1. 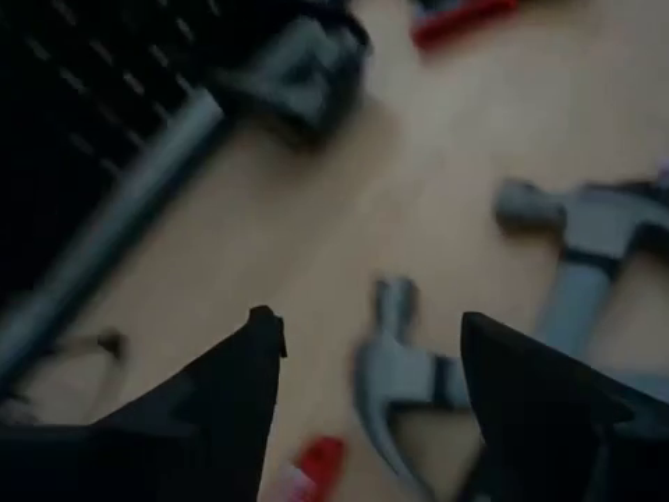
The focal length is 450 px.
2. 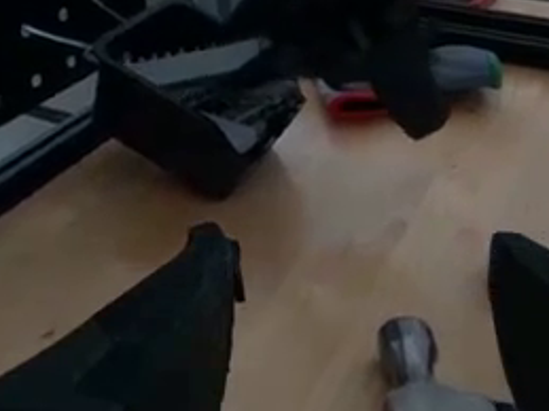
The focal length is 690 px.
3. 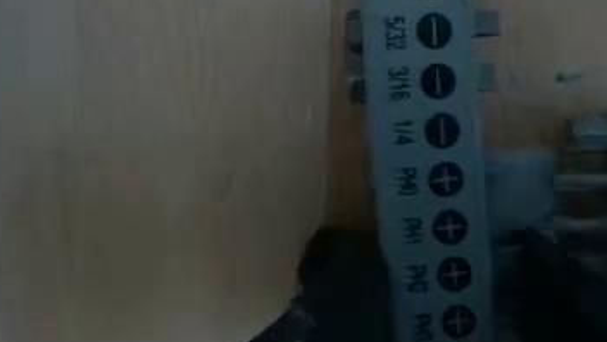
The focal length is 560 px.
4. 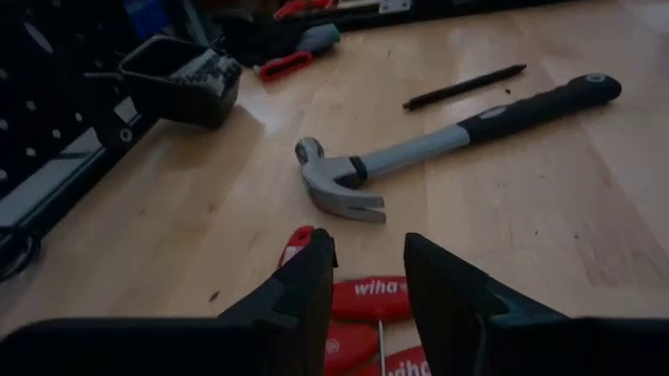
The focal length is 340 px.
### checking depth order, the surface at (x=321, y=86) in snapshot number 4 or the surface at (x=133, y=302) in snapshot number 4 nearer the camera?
surface at (x=133, y=302) in snapshot number 4

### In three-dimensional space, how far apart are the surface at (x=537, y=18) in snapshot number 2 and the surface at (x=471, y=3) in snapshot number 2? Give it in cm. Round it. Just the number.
9

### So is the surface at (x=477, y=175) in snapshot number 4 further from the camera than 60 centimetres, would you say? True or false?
false

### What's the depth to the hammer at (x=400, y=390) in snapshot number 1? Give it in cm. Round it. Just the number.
21

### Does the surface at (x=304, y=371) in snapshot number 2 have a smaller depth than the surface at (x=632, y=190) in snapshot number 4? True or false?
false

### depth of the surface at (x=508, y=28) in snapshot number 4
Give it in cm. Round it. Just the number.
46

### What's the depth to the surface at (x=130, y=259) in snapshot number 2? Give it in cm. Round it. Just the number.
37

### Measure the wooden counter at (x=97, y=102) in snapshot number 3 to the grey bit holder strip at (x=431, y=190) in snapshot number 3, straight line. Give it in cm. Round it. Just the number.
5

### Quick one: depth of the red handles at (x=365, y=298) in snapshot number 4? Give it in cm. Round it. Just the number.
20

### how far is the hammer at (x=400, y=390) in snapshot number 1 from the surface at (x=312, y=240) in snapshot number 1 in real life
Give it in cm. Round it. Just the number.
14

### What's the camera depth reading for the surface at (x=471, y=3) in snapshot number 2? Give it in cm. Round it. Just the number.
68

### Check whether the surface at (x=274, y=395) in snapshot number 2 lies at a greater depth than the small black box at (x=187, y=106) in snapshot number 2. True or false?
false

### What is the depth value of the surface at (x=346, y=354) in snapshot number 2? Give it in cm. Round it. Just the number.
32

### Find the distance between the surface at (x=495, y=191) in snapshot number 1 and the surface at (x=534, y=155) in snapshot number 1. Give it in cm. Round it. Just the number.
3

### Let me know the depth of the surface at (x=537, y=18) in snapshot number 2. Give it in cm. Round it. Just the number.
61

